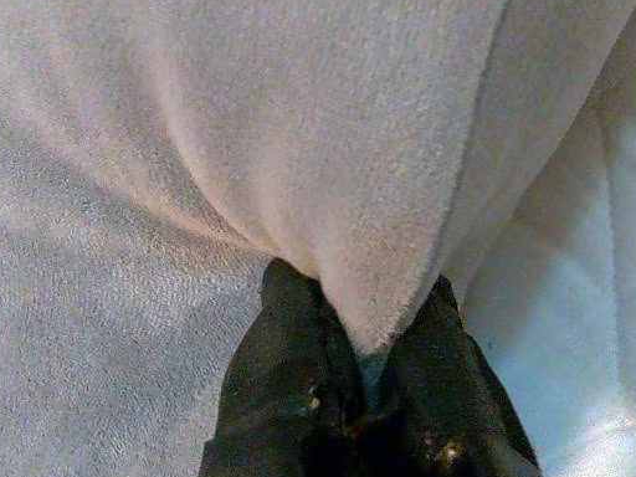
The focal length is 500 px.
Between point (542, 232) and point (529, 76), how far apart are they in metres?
0.086

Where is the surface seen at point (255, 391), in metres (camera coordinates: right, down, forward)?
(-0.008, 0.019, 0.064)

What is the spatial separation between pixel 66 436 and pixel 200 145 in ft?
0.253

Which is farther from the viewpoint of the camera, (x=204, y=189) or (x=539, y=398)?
(x=539, y=398)

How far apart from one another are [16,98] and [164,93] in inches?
1.84

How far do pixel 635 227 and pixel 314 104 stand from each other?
0.101 m

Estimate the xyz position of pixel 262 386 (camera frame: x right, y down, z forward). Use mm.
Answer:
(-7, 18, 63)

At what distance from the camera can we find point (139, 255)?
0.354 feet

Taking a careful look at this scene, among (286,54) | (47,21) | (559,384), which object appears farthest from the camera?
(559,384)

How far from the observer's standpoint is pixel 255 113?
69 mm

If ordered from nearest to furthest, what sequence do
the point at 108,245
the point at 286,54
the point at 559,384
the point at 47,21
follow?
the point at 286,54 < the point at 47,21 < the point at 108,245 < the point at 559,384

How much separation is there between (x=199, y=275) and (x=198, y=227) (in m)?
0.011

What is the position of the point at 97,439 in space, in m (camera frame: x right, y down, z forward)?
(-0.048, 0.044, 0.111)

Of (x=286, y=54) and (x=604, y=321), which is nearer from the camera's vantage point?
(x=286, y=54)

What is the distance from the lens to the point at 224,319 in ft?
0.342

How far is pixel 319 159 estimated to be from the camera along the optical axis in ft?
0.214

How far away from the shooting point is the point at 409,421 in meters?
0.062

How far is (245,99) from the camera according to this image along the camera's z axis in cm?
6.9

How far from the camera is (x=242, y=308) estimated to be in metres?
0.103

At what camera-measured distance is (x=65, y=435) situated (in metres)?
0.113

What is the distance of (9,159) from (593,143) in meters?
0.140

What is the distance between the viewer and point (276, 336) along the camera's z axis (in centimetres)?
6.6

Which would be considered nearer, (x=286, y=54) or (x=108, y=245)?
(x=286, y=54)
